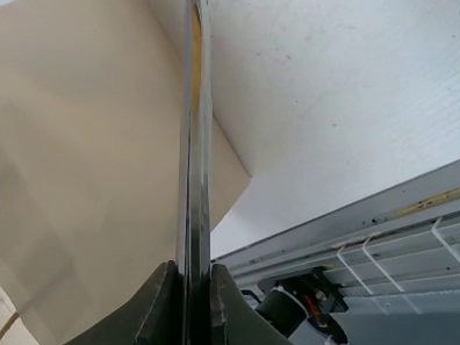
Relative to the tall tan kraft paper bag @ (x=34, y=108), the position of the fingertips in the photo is lower.
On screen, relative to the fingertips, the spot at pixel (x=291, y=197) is higher.
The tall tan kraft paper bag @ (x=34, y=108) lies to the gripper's left.
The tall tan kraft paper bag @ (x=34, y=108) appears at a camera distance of 33cm.
